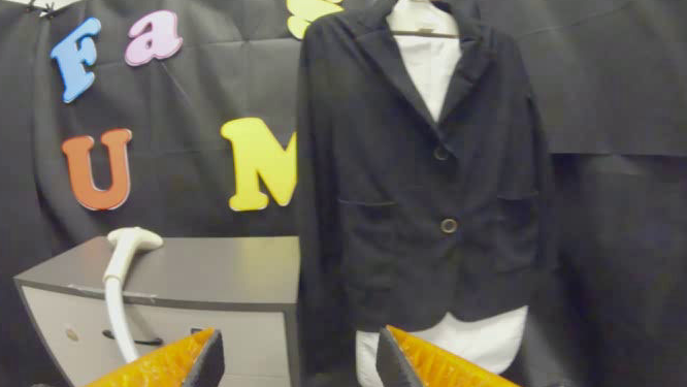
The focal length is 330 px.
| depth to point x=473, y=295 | 49.7 cm |
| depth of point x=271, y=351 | 41.5 cm |
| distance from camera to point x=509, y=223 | 51.0 cm |
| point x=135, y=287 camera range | 40.5 cm |
